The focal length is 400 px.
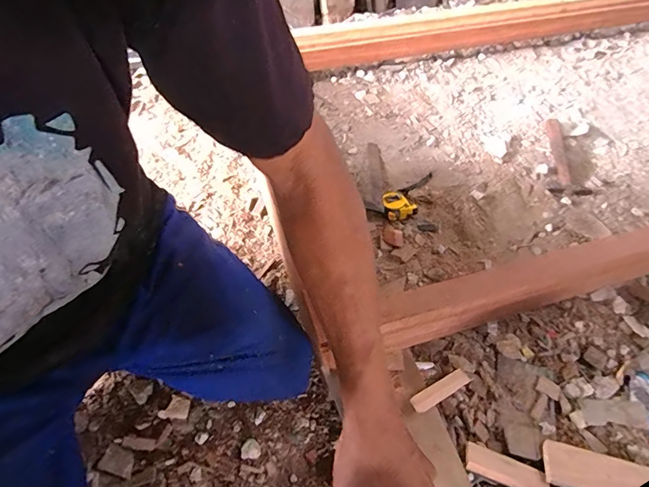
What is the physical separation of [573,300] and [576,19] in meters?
1.028

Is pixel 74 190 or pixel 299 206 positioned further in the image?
pixel 299 206

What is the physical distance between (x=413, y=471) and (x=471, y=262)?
545 mm

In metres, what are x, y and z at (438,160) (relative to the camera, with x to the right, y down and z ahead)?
(0.287, -0.207, 1.006)

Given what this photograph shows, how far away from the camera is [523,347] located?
2.196ft

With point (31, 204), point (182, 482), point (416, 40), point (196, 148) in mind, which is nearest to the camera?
point (31, 204)

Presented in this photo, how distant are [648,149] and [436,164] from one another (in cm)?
57.6

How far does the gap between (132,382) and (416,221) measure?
24.26 inches

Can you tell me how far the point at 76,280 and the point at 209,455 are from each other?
0.372 m

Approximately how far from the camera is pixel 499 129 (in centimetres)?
108.5

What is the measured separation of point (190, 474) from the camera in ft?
1.851

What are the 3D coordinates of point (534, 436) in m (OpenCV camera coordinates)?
(0.301, 0.277, 0.575)

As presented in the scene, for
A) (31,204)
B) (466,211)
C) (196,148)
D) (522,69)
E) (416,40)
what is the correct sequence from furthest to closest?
(522,69) → (416,40) → (196,148) → (466,211) → (31,204)

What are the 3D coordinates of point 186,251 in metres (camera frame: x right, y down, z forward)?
(-0.183, 0.010, 0.535)

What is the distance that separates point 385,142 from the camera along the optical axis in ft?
3.478

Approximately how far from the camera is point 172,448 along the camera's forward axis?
23.17 inches

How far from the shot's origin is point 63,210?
25.1 cm

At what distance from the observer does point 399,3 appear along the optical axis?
1.510 meters

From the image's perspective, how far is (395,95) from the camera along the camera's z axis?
46.36 inches

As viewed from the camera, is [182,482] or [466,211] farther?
[466,211]

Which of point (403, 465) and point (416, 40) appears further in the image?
point (416, 40)

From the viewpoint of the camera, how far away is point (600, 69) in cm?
129.0

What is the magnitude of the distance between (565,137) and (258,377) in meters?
1.009
